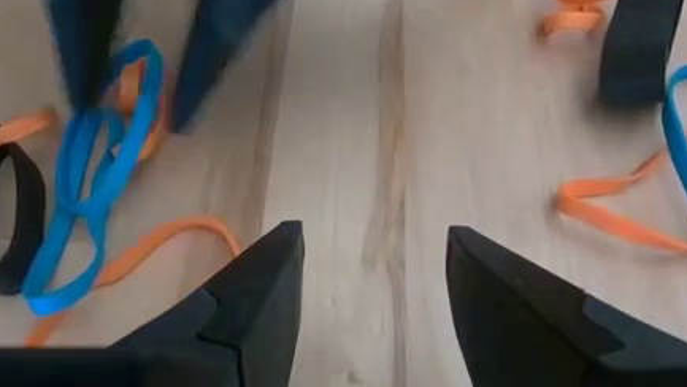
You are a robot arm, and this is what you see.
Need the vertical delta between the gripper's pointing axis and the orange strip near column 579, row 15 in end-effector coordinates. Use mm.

36 up

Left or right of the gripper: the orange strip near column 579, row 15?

right

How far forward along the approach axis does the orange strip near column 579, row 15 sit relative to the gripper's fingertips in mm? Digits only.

111

